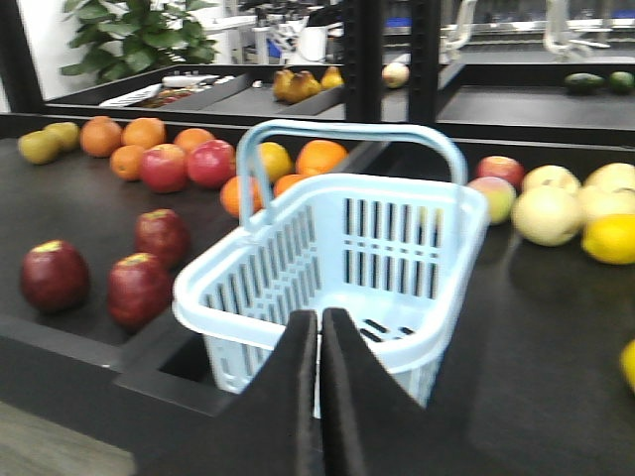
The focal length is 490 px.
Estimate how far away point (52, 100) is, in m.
1.574
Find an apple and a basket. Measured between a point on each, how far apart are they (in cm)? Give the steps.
Apple: at (54, 273), depth ≈ 58.2 cm
Basket: at (382, 248), depth ≈ 55.2 cm
Gap across the image ≈ 38.3 cm
Depth gap = 58.2 − 55.2 = 3.0 cm
Straight-line distance = √(gap across the image² + depth gap²) = √(38.3² + 3.0²) = 38.4 cm
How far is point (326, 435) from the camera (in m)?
0.103
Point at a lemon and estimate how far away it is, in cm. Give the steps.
Pixel: (609, 235)
Opposite edges: (608, 215), (608, 263)
Size in pixels = 263 − 215 = 48 px
Actual size ≈ 6.0 cm
Distance from the camera = focal length × actual size / size in pixels = 490 × 6.0 / 48 = 61.2 cm
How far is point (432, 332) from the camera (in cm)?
29.8
